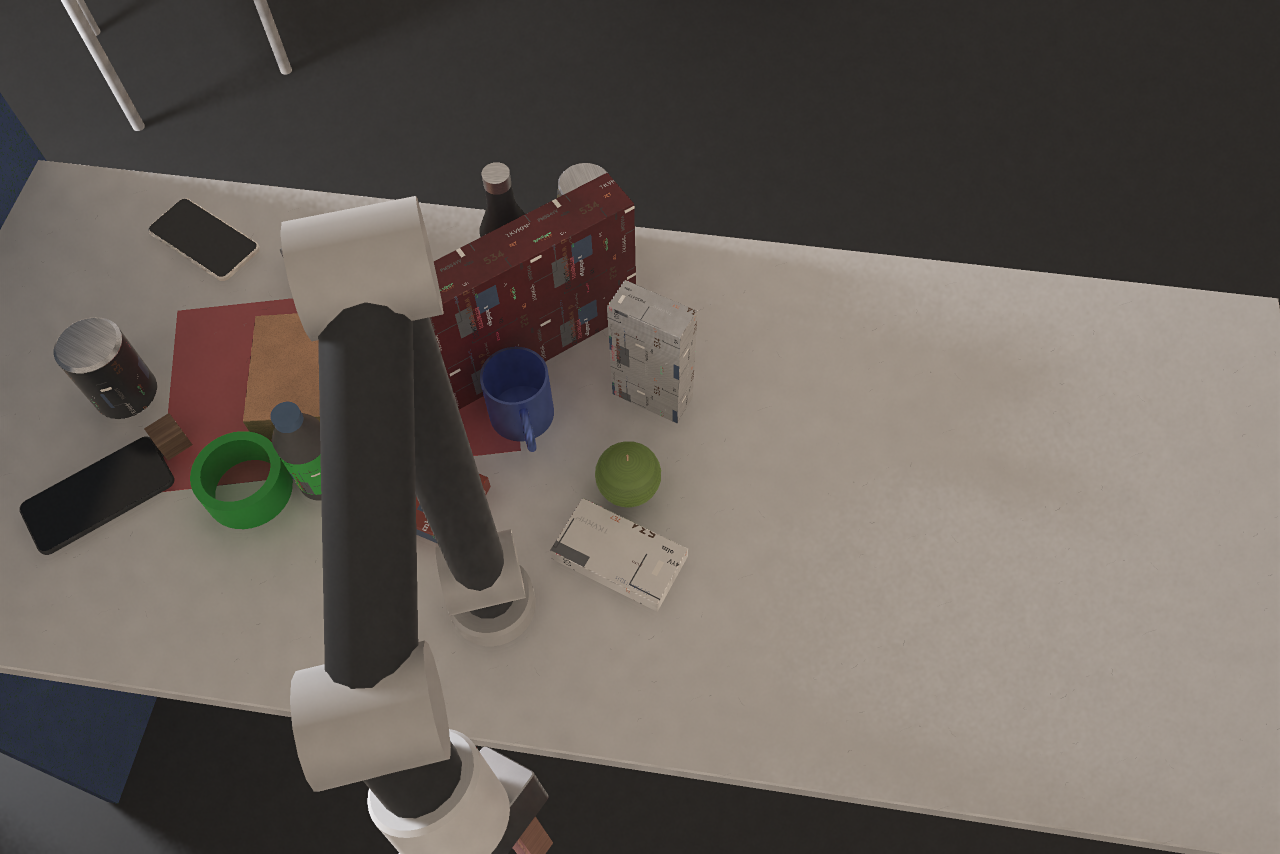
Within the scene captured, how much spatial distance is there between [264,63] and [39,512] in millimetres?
1899

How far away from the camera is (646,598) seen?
117.7 centimetres

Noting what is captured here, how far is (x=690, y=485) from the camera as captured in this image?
1.266 meters

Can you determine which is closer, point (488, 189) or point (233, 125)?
point (488, 189)

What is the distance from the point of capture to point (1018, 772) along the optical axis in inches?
43.61

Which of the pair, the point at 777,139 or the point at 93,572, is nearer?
the point at 93,572

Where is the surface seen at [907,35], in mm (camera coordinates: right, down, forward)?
(680, -996, 2852)

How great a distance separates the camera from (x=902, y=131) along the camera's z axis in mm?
2692

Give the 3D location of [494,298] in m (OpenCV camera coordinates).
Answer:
(-0.154, -0.136, 1.191)

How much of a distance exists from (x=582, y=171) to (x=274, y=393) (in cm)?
44.0

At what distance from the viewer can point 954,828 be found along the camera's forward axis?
191.2cm

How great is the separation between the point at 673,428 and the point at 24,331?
0.809 metres

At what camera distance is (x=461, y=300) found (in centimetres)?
116.0

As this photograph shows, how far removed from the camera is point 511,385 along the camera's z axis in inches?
52.03

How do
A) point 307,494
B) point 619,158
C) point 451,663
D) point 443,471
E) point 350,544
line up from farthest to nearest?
1. point 619,158
2. point 307,494
3. point 451,663
4. point 443,471
5. point 350,544

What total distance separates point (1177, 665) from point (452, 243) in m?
0.972

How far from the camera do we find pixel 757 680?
1156 mm
